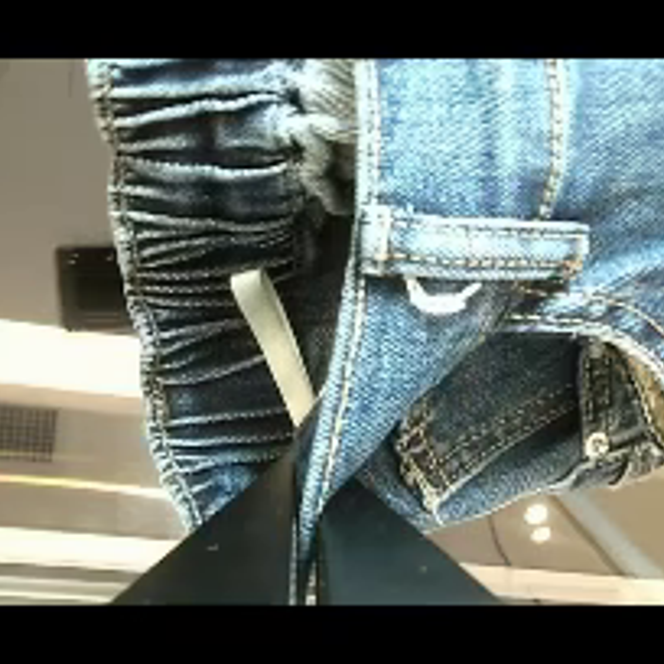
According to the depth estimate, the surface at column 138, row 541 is twenty-five centimetres from the camera.
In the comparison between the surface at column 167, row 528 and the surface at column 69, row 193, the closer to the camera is the surface at column 69, row 193.
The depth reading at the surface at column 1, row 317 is twenty-two centimetres.
